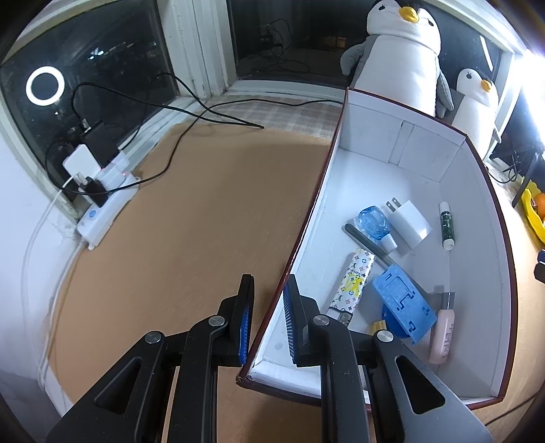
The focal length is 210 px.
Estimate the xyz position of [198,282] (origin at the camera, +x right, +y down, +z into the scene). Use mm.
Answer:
(-71, 57, 199)

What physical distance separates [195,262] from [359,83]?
1.221ft

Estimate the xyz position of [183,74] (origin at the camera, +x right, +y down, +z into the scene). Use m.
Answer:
(-0.205, -0.365, 0.373)

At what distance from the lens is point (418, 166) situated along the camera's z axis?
0.836ft

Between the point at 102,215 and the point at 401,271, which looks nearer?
the point at 401,271

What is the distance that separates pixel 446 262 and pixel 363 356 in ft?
0.720

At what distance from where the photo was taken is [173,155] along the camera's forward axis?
31.7 centimetres

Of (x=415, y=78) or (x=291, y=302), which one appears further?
(x=415, y=78)

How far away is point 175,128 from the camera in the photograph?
1.215ft

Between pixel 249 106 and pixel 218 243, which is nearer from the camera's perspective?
pixel 218 243

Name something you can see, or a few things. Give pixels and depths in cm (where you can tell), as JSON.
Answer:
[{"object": "pink bottle", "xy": [442, 334]}, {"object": "red box", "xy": [477, 163]}, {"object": "white charger", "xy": [410, 223], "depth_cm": 19.2}, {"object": "blue phone stand", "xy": [403, 306], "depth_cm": 15.1}, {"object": "small blue bottle", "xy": [374, 222], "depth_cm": 20.9}, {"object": "patterned lighter", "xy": [354, 276], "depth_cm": 18.1}]

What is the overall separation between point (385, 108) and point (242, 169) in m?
0.217

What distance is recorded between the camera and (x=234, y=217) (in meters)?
0.239

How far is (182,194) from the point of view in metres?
0.266

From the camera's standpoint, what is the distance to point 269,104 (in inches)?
15.67

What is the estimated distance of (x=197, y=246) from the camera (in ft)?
0.726

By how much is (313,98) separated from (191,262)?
0.417 m

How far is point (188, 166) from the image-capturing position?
29.6 centimetres
